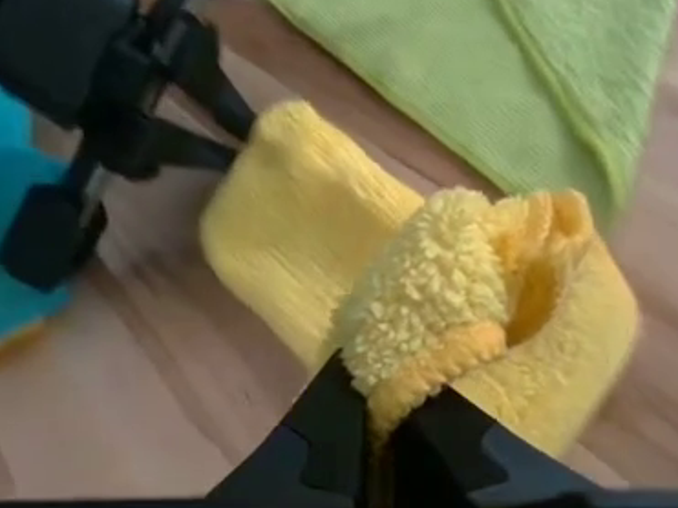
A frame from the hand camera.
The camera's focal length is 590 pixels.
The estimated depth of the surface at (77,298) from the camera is 30 centimetres.
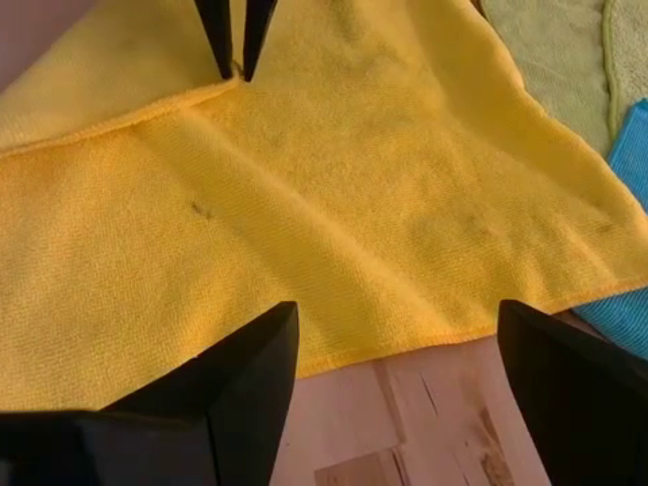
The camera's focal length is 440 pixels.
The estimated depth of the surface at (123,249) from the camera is 22 centimetres.
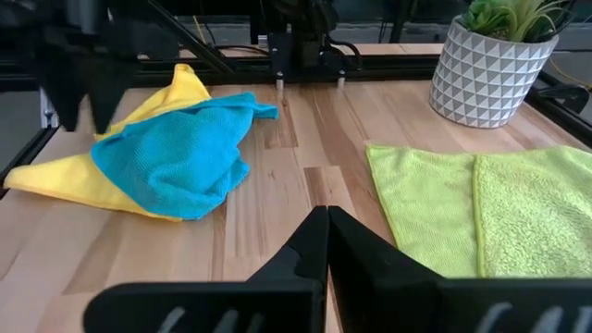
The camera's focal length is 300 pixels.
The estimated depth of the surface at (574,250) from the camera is 28 centimetres.
